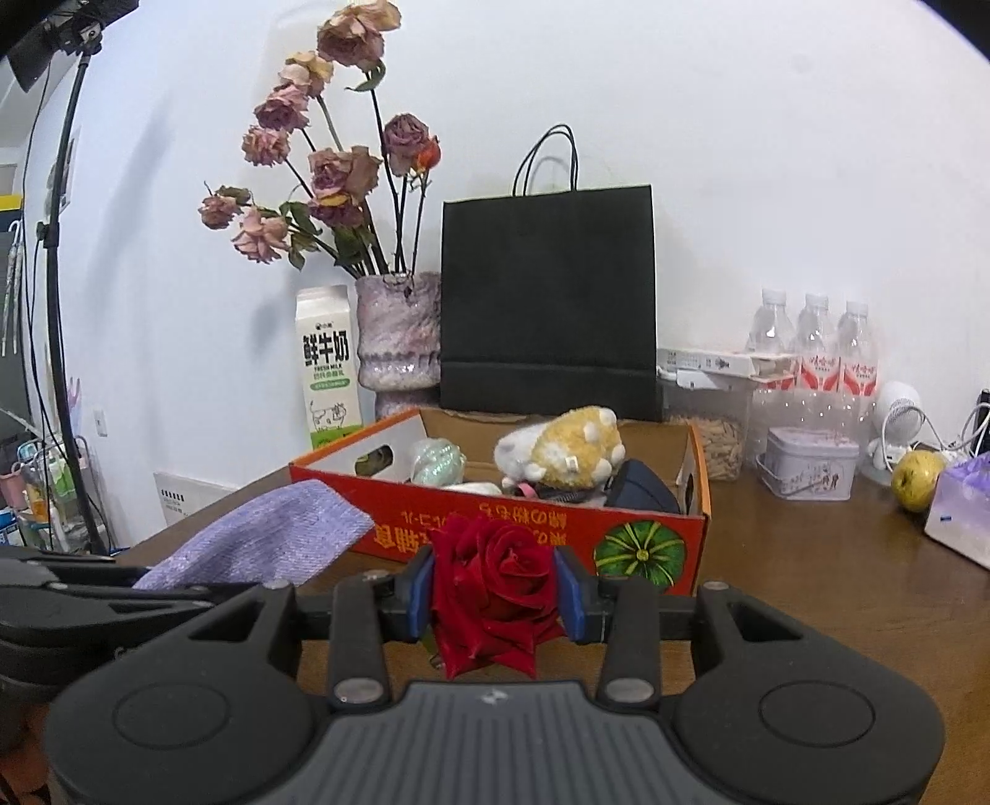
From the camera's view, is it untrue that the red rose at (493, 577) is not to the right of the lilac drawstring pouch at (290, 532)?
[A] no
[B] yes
B
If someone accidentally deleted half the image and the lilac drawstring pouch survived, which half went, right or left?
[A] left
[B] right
B
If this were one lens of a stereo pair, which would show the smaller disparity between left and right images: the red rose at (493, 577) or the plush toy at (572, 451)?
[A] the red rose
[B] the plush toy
B
